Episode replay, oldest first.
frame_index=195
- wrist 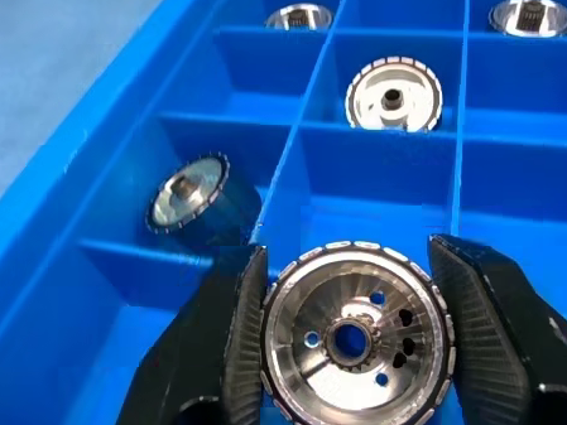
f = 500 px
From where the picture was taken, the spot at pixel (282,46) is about 21.7 cm away.
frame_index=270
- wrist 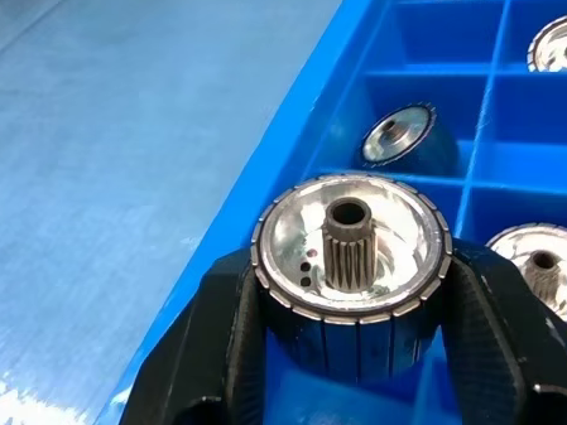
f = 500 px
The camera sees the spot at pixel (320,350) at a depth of 8.8 cm.
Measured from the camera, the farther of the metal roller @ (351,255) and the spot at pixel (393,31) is the spot at pixel (393,31).
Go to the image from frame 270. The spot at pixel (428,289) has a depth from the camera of 8.4 cm.
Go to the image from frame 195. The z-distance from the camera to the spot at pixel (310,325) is 10.5 cm.
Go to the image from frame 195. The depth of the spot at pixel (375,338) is 10.1 cm.
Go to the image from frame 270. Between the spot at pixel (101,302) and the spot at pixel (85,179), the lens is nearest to the spot at pixel (101,302).
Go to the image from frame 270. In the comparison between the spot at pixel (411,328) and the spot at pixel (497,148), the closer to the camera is the spot at pixel (411,328).
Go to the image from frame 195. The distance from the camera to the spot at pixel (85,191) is 14.7 cm.
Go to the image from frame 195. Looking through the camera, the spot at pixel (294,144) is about 16.7 cm away.
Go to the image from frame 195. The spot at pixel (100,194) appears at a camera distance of 15.1 cm.
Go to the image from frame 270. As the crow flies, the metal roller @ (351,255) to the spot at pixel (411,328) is 1.6 cm.
